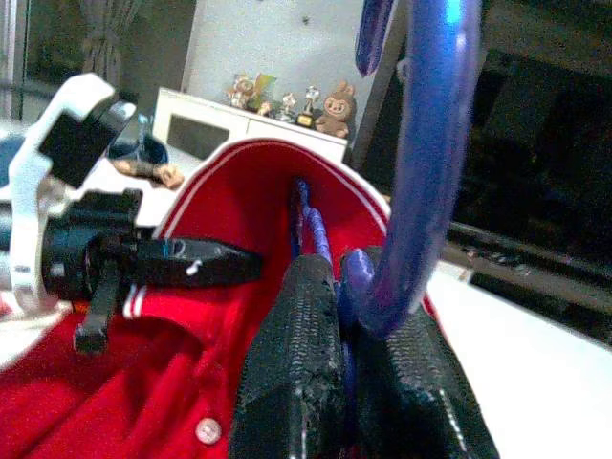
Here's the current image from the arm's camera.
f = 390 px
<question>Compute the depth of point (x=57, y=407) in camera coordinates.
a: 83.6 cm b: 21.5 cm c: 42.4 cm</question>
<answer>b</answer>
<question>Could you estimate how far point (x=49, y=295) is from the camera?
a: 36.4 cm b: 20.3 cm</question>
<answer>b</answer>
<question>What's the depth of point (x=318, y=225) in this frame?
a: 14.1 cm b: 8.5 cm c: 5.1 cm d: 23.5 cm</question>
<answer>a</answer>
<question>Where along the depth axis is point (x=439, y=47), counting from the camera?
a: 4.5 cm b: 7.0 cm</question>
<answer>b</answer>
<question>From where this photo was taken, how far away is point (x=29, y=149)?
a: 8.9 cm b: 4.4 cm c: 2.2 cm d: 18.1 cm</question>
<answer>d</answer>
